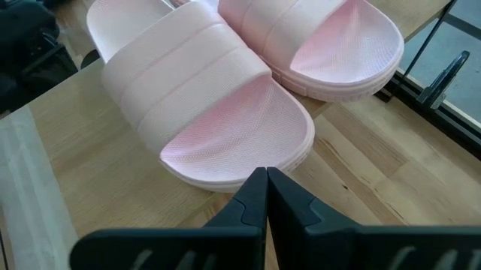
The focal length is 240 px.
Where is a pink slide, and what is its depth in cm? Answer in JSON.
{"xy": [231, 130], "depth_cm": 16.2}
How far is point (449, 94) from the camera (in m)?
0.322
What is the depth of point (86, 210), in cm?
17.9
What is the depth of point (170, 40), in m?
0.154
